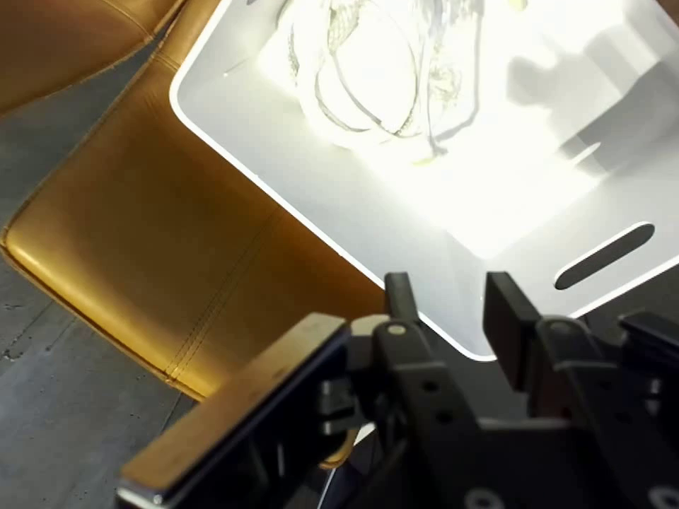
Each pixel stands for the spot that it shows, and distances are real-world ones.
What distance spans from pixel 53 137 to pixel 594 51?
0.587 metres

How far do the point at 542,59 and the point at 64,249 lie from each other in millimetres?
444

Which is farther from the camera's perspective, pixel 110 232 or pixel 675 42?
pixel 110 232

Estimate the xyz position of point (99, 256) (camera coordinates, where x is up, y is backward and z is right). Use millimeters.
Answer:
(-2, -422, -191)

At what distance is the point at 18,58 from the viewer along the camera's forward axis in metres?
0.435

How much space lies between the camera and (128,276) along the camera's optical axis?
430 millimetres

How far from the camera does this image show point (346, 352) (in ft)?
0.425

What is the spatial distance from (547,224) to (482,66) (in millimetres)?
184

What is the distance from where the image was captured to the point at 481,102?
0.512m

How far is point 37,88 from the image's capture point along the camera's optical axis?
0.432 metres

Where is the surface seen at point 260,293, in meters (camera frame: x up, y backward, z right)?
(-0.038, -0.500, -0.075)

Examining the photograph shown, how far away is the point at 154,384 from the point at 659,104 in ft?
1.786

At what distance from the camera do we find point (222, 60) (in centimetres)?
45.0

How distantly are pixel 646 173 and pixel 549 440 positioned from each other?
1.524 feet

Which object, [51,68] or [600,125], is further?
[600,125]

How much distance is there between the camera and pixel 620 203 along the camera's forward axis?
18.90 inches

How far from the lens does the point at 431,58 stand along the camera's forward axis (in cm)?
49.6

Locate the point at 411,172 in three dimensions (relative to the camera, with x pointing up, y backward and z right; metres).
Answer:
(0.091, -0.571, 0.080)

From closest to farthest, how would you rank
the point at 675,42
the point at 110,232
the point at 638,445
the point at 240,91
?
the point at 638,445, the point at 675,42, the point at 110,232, the point at 240,91

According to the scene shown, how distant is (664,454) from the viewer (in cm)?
7.7

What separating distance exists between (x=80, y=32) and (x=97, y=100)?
218mm

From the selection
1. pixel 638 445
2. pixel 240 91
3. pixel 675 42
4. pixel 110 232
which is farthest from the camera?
pixel 240 91

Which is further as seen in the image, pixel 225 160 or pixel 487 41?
pixel 225 160
